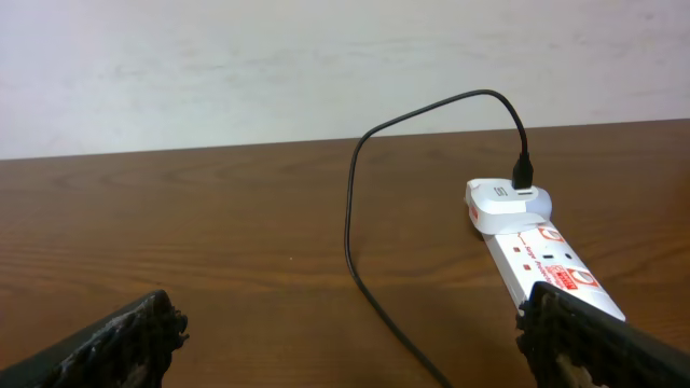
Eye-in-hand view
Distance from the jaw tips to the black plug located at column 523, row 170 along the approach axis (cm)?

23.3

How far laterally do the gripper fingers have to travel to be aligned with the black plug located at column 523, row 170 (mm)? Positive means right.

167

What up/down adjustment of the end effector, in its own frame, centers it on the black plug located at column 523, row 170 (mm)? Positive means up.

-45

